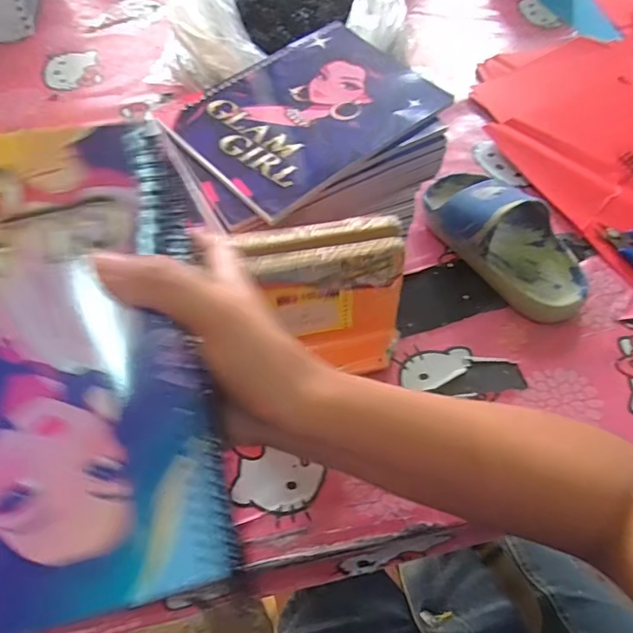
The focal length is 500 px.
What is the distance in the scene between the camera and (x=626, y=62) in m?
0.630

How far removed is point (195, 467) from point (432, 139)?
0.322 metres

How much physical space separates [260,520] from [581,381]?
0.276 m

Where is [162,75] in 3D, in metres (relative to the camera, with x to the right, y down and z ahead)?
(-0.188, -0.294, 0.618)

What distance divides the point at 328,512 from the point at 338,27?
0.421m

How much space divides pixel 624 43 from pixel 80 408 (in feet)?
2.544

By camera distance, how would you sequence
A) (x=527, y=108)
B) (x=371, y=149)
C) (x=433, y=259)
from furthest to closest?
(x=527, y=108)
(x=433, y=259)
(x=371, y=149)

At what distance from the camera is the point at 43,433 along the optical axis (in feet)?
0.652

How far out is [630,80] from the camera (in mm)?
607

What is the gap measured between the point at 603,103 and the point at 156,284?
604 millimetres

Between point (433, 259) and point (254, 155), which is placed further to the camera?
point (433, 259)

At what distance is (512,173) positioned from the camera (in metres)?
0.528

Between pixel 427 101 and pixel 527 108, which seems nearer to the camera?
pixel 427 101

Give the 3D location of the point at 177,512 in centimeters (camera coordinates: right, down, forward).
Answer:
(-5.7, 8.1, 20.7)

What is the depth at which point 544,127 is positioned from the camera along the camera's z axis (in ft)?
1.849

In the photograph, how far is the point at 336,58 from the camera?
1.470 ft

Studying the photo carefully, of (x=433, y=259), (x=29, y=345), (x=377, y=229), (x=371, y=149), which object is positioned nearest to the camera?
(x=29, y=345)

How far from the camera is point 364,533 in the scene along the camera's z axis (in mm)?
350

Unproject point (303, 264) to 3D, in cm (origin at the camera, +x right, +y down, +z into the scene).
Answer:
(-0.8, -3.5, 33.7)

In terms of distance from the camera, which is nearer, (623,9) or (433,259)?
(433,259)

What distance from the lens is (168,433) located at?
211 mm

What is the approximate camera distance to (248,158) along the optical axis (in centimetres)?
38.5

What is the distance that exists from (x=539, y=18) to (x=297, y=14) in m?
0.367
